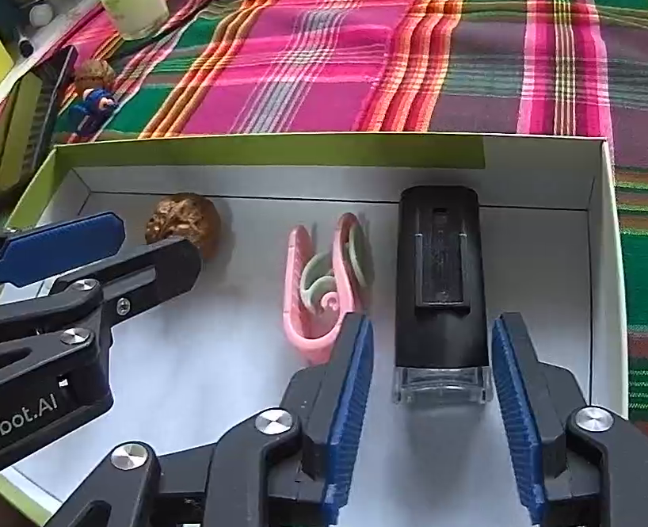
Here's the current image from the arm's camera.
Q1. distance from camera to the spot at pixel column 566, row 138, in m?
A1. approx. 0.124 metres

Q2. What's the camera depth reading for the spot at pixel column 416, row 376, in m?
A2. approx. 0.121 metres

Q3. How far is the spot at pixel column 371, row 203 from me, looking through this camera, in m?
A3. approx. 0.175 metres

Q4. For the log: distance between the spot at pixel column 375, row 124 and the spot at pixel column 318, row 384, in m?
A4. approx. 0.137 metres

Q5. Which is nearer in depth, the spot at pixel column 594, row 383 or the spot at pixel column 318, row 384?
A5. the spot at pixel column 318, row 384

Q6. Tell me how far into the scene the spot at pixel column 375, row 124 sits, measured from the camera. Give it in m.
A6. approx. 0.201 metres

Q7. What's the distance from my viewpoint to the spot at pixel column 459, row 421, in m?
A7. approx. 0.129 metres

